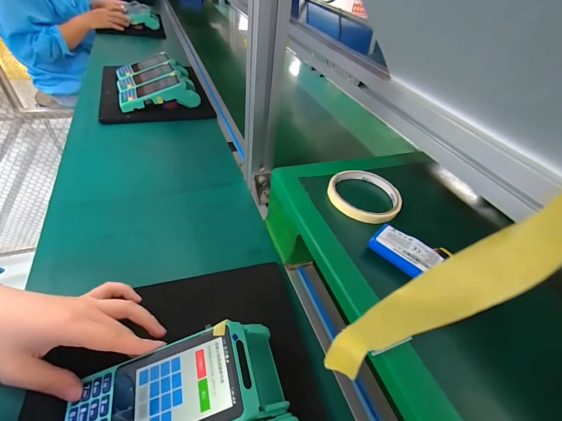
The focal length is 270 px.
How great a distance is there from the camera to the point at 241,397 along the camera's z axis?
20.6 centimetres

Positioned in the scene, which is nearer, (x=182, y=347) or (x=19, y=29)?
(x=182, y=347)

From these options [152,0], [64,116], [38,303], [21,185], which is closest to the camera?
[38,303]

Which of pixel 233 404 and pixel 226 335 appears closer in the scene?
pixel 233 404

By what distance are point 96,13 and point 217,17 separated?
84.2 cm

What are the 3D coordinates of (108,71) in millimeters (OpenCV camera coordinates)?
(-470, -379, 745)

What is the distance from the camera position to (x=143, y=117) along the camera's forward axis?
0.606 metres

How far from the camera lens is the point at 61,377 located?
0.218 meters

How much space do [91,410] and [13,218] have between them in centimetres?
97.9

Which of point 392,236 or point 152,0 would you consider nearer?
point 392,236

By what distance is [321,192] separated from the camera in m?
0.337

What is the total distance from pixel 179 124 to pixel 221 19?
133.8 centimetres

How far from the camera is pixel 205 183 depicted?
49.1cm

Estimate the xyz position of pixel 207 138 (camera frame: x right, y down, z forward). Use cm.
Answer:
(-16.1, -15.8, 60.0)

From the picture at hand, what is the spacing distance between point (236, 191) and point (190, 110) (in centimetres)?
30.0

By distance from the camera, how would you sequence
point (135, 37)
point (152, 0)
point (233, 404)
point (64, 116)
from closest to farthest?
point (233, 404)
point (64, 116)
point (135, 37)
point (152, 0)

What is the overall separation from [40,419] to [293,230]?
0.282m

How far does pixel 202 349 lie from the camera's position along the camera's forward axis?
0.233m

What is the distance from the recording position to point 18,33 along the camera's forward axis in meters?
0.887

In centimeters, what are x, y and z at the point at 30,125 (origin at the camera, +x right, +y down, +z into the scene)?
(-69.0, -23.3, 75.4)

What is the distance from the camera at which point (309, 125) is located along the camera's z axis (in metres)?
0.878

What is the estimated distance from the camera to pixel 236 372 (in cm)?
21.8

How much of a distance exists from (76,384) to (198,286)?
141mm
